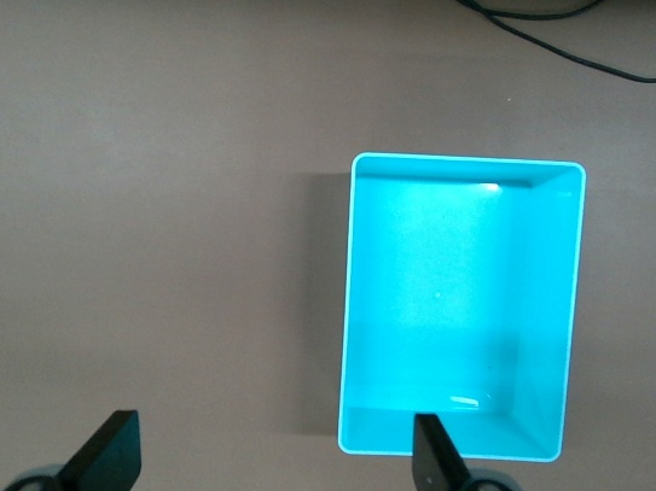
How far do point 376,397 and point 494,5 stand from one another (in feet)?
1.659

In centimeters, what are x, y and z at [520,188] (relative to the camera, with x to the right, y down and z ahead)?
(23.7, -7.0, 58.6)

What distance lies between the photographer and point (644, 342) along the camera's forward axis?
601 millimetres

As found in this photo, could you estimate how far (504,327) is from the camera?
594 millimetres

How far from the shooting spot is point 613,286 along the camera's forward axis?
1.956 ft

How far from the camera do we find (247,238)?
1.913 ft

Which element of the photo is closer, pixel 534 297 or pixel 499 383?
pixel 534 297

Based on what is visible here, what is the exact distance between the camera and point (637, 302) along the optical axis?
59.8cm

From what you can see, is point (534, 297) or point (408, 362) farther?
point (408, 362)

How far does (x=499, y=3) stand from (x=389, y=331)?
42.3 cm

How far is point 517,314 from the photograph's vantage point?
58.8cm

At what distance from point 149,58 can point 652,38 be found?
24.13 inches

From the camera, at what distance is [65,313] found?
584mm

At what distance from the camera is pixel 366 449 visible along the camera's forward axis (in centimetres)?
49.5

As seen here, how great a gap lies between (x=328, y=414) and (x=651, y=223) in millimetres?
473

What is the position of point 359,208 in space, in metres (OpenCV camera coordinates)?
(0.039, -0.046, 0.583)

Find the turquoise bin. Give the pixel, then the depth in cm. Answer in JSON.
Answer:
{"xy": [545, 313], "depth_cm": 53.1}
